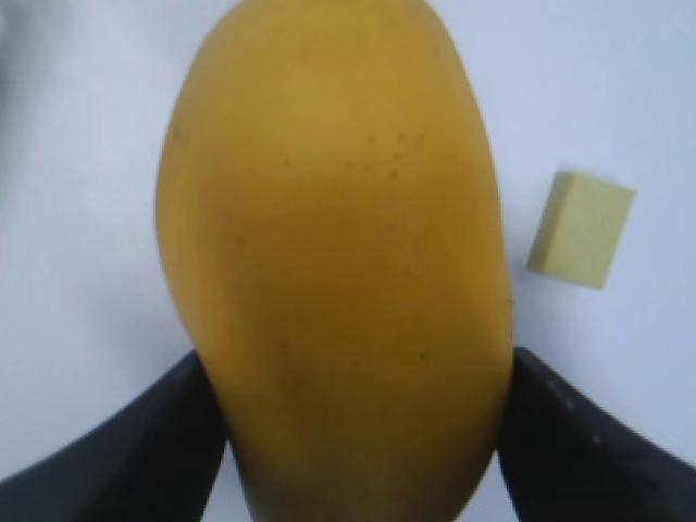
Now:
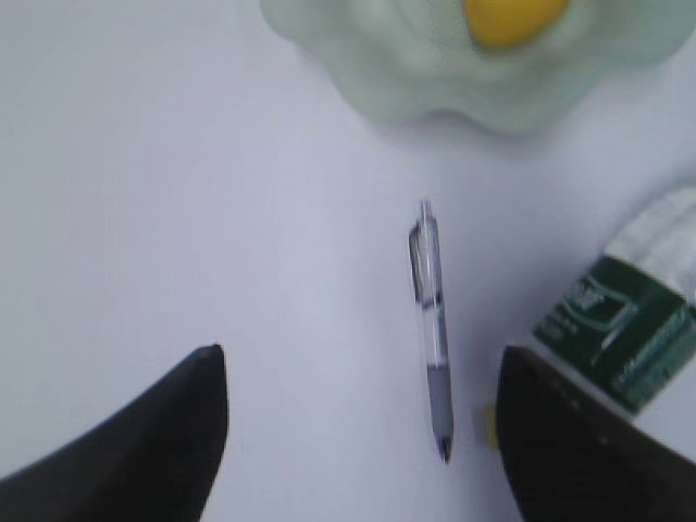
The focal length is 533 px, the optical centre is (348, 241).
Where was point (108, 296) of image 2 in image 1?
out of view
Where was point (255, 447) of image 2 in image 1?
out of view
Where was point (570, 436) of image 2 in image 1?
on the gripper
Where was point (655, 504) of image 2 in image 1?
on the gripper
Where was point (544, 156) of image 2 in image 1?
out of view
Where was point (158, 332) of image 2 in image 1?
out of view
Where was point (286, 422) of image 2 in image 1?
out of view
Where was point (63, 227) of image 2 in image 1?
out of view
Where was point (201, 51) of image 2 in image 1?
out of view
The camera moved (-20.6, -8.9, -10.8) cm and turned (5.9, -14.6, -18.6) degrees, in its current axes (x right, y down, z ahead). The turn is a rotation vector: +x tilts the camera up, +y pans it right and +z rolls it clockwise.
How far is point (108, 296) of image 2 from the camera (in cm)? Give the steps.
Match in image 1: out of view, so can't triangulate
Estimated depth ≈ 32.5 cm
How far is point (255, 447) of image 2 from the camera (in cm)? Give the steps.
Match in image 1: out of view, so can't triangulate
Estimated depth ≈ 31.3 cm
